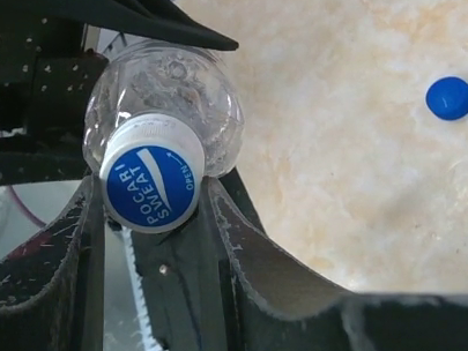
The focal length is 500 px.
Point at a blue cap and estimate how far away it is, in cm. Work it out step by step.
Location: (450, 98)
Edges: (434, 82), (466, 114)
Size in the image = √((466 − 434)² + (114 − 82)²) = 45 px
True size ≈ 3.0 cm
Depth = focal length × true size / size in the image = 500 × 3.0 / 45 = 33.3 cm
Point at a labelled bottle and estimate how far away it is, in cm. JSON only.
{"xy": [164, 119], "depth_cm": 15.2}
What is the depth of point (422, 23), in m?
0.404
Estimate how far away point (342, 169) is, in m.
0.406
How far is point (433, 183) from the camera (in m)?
0.346
